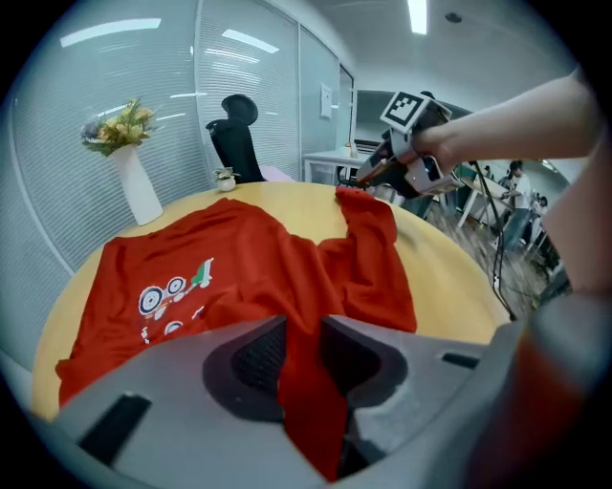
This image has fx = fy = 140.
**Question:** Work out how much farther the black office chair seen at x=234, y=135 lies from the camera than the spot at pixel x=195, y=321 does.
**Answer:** Something like 0.396m.

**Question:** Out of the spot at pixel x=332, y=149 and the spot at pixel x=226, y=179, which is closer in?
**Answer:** The spot at pixel x=226, y=179.

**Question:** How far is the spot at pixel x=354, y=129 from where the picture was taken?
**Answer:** That's 2.555m.

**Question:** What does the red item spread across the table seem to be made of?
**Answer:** Soft fabric

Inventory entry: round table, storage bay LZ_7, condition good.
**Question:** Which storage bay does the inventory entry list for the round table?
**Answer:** The entry lists storage bay LZ_7.

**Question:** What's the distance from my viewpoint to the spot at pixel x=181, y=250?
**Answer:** Around 0.195m.

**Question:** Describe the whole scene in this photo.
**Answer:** A red garment with a printed vehicle design is spread over a round, light wood-coloured table, and gripper jaws at the bottom of the view are around part of it. A white vase of flowers and a small potted plant stand on the table, and a hand at the right holds another device near the garment's sleeve. Behind the table are glass partitions, a black chair and, off to the right, an office area with people.

